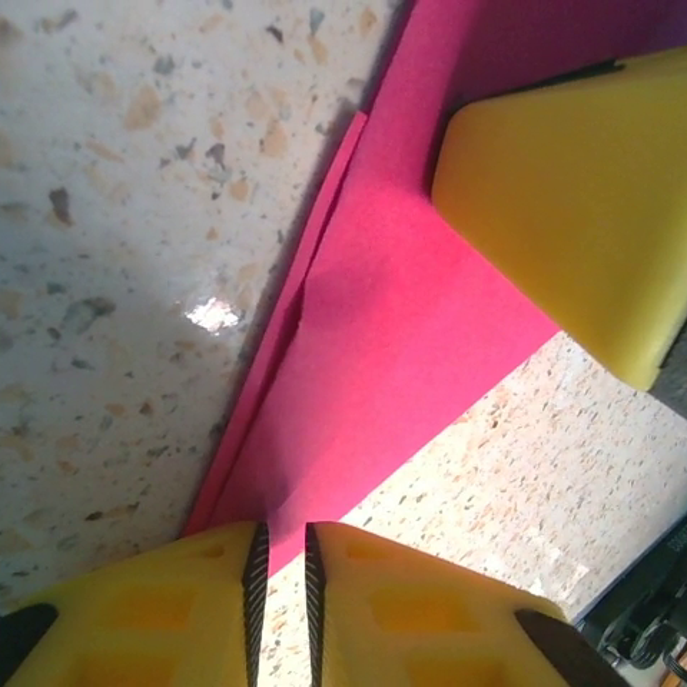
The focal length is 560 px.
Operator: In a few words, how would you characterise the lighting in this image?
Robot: Bright but uneven, with shadows and glare.
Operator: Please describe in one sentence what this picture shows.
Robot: The picture shows a yellow two-fingered gripper above a bright pink, sheet-like item on a speckled surface, with a yellow object at the right and a dark device in the lower-right corner.
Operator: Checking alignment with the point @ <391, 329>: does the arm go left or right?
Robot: Going by the photo, right.
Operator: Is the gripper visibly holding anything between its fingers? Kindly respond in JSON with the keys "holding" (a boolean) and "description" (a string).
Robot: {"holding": false, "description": "There is a gap between the two fingers, and nothing is visibly gripped; whether they are touching the item beneath them is unclear."}
